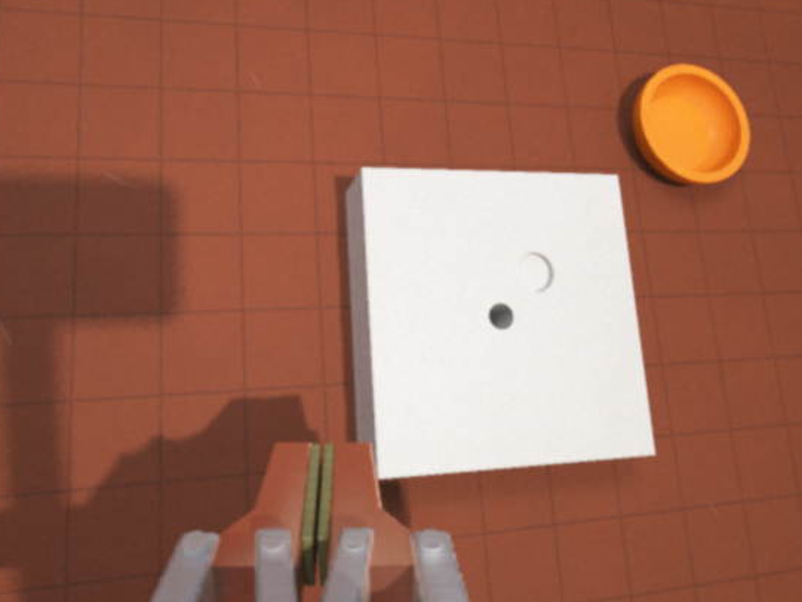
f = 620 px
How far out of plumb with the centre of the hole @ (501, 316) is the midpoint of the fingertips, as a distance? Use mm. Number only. 74
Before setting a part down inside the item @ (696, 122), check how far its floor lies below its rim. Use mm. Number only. 11
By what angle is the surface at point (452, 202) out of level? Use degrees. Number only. 0
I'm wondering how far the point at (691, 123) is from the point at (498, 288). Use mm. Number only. 131
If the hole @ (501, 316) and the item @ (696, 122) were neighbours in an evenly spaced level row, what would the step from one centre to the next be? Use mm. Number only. 125
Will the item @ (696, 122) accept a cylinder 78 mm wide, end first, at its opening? no
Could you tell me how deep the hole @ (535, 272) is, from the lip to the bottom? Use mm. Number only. 3
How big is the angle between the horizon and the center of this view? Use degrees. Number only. 72
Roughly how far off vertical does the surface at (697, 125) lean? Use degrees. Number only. 89
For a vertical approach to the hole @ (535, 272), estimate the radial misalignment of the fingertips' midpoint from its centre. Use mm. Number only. 93
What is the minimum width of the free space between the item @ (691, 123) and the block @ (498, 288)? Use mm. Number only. 31
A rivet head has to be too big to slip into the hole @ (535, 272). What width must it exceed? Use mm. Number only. 14
